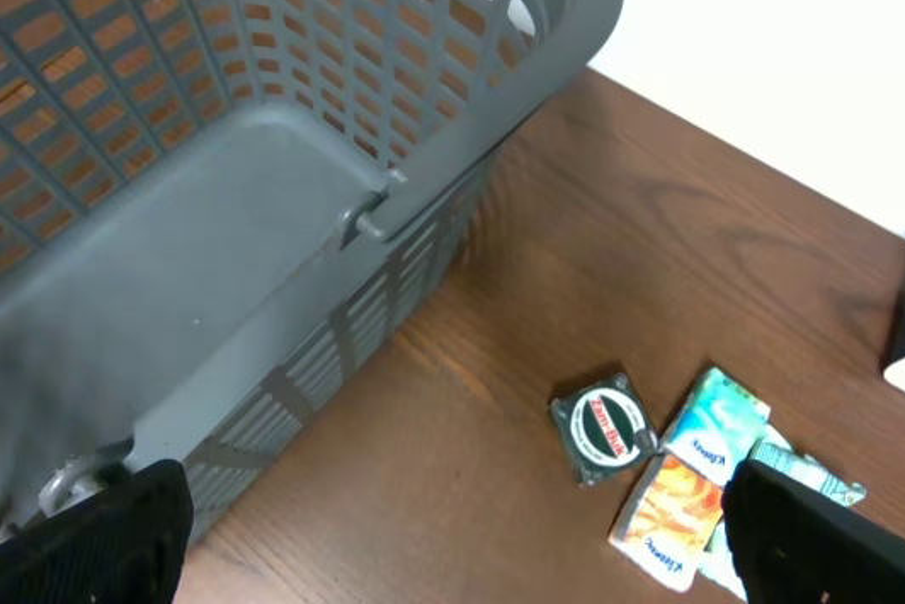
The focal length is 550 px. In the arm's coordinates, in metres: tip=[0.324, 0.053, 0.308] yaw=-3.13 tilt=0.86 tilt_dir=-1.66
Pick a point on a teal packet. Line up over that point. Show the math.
Teal packet: at (715, 431)
Going straight down, the gripper lands at: (399, 523)
Offset right in the picture ≈ 0.225 m
Offset up in the picture ≈ 0.063 m
Picture right, in the arm's axes = (cos(yaw), sin(yaw)) = (cos(-3.13), sin(-3.13)) = (-1.000, -0.012)
Picture up, in the arm's axes = (-sin(yaw), cos(yaw)) = (0.012, -1.000)
Move = offset right × picture right + offset up × picture up = 0.225 × (-1.000, -0.012) + 0.063 × (0.012, -1.000) = (-0.224, -0.066) m
Target = tip + move = (0.324, 0.053) + (-0.224, -0.066) = (0.100, -0.013) m
Distance to move = √((-0.224)² + (-0.066)²) = 0.234 m
Already lined up (within 0.02 m)? 0.234 ≥ 0.02, so no
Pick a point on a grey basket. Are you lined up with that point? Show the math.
Grey basket: at (198, 160)
Going straight down, the gripper lands at: (399, 523)
Offset right in the picture ≈ -0.176 m
Offset up in the picture ≈ 0.273 m
Picture right, in the arm's axes = (cos(yaw), sin(yaw)) = (cos(-3.13), sin(-3.13)) = (-1.000, -0.012)
Picture up, in the arm's axes = (-sin(yaw), cos(yaw)) = (0.012, -1.000)
Move = offset right × picture right + offset up × picture up = -0.176 × (-1.000, -0.012) + 0.273 × (0.012, -1.000) = (0.179, -0.271) m
Target = tip + move = (0.324, 0.053) + (0.179, -0.271) = (0.503, -0.218) m
Distance to move = √(0.179² + (-0.271)²) = 0.325 m
Lined up (within 0.02 m)? 0.325 ≥ 0.02, so no
